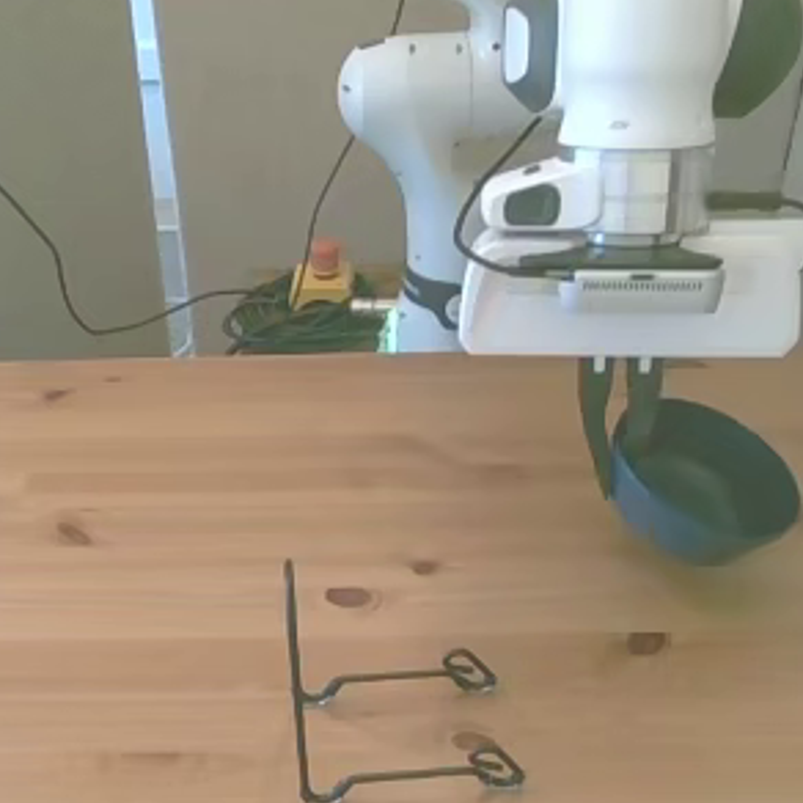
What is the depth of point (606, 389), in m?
0.662
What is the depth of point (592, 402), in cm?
66.7
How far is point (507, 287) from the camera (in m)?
0.644
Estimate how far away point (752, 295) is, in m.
0.620
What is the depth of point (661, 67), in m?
0.559
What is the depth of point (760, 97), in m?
0.659
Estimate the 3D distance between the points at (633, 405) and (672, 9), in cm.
22.9
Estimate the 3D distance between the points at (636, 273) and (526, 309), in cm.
6.6
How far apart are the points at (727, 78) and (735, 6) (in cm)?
4.0
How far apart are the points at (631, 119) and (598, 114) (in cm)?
1.8
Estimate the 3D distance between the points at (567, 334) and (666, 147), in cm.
12.2
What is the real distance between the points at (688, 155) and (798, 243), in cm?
9.5
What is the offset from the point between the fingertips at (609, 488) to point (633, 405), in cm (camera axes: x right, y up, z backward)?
0.5, 5.2, 3.5
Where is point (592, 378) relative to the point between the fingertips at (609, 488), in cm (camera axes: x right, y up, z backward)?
-2.1, 6.9, 3.7
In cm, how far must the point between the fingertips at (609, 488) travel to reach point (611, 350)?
10.1
